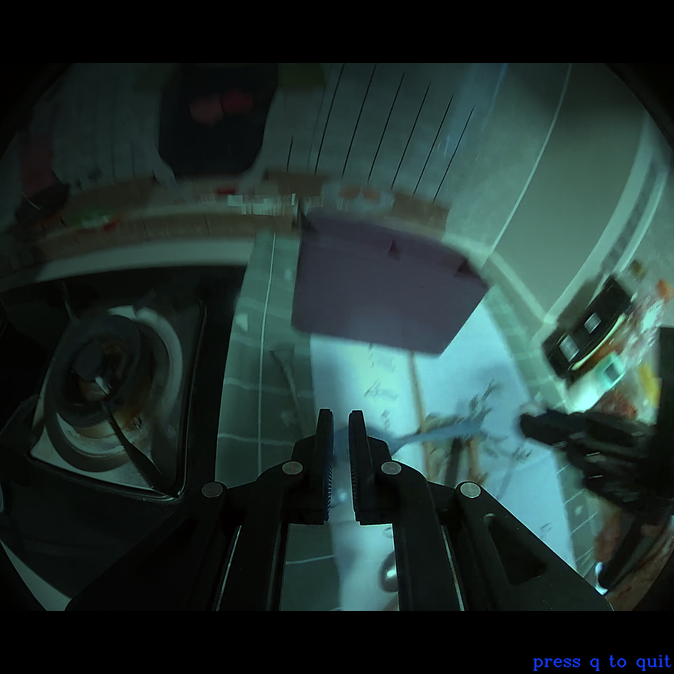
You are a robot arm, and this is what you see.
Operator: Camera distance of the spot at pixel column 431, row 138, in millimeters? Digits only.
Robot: 275
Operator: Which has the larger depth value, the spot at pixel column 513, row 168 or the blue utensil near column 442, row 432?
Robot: spot at pixel column 513, row 168
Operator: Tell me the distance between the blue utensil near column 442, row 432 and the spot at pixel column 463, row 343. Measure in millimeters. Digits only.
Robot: 145
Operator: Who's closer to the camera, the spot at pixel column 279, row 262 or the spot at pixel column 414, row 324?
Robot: spot at pixel column 414, row 324
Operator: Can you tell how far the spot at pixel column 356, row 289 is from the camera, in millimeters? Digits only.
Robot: 223
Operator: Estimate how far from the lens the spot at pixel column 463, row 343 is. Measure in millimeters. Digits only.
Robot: 326
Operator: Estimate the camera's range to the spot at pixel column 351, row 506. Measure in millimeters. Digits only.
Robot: 172
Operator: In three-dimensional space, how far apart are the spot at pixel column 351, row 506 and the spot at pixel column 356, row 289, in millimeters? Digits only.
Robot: 180
